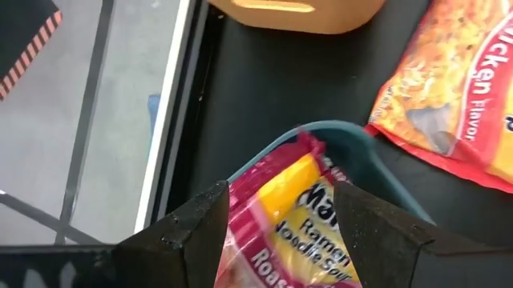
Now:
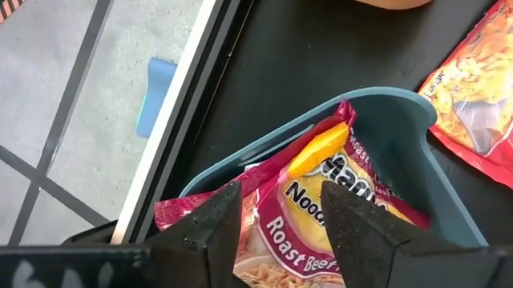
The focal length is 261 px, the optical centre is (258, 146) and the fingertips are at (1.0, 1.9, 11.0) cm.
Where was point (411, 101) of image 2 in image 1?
[353, 132]
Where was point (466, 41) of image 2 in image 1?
[407, 52]
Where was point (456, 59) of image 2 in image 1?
[401, 70]
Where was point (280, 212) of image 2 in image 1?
[265, 244]
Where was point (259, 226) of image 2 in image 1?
[245, 258]
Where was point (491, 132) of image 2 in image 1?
[444, 134]
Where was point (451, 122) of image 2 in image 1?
[408, 129]
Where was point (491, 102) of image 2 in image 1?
[438, 107]
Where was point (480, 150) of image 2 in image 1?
[441, 151]
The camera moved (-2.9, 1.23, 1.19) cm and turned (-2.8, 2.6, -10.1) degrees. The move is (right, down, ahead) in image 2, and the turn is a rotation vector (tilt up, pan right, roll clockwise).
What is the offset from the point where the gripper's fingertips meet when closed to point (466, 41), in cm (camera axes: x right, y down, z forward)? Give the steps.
Same point in image 1: (407, 52)
Lens distortion: small
With the camera's turn undone = (407, 52) rotated by (2.8, -2.6, 10.1) degrees = (409, 67)
Parallax in x = 409 - 466 = -57 px
Pixels from centre = 409 - 258 = 151 px
Depth = (focal length × move right - pixels from centre × move ahead) / parallax = (261 × (-2.9) - 151 × 1.19) / (-57) = (-756.9 - 179.69) / (-57) = -936.59 / (-57) = 16.4 cm
Right of the camera ≈ 13.3 cm
Down from the camera ≈ -6.7 cm
Offset = (right, down, depth) - fingertips = (13.3, -6.7, 16.4) - (1.0, 1.9, 11.0) = (12.3, -8.6, 5.4) cm
Would closing now pinch that exact spot? no
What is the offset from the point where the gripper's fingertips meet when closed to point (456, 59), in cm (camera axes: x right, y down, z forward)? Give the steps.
Same point in image 1: (401, 70)
Lens distortion: small
With the camera's turn undone = (401, 70) rotated by (2.8, -2.6, 10.1) degrees = (400, 83)
Parallax in x = 400 - 456 = -56 px
Pixels from centre = 400 - 258 = 142 px
Depth = (focal length × move right - pixels from centre × move ahead) / parallax = (261 × (-2.9) - 142 × 1.19) / (-56) = (-756.9 - 168.98) / (-56) = -925.88 / (-56) = 16.5 cm
Right of the camera ≈ 12.7 cm
Down from the camera ≈ -5.6 cm
Offset = (right, down, depth) - fingertips = (12.7, -5.6, 16.5) - (1.0, 1.9, 11.0) = (11.7, -7.5, 5.5) cm
Would closing now pinch that exact spot? no
